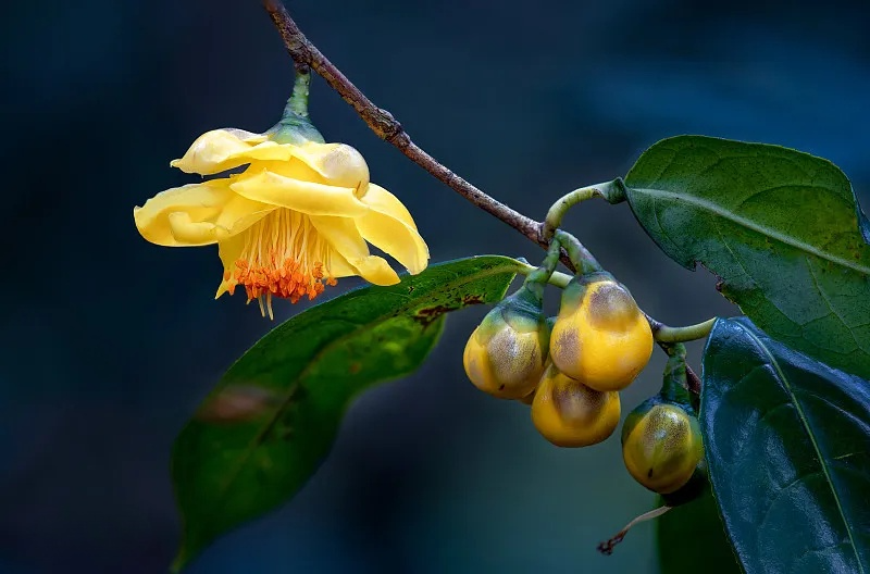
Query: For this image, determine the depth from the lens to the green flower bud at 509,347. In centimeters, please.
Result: Around 22.9 centimeters.
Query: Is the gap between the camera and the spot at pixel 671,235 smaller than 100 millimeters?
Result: No.
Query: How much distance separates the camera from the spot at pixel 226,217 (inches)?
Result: Around 9.4 inches.
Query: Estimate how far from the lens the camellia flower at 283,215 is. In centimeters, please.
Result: Around 25.4 centimeters.
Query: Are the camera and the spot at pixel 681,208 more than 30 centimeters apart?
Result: No.
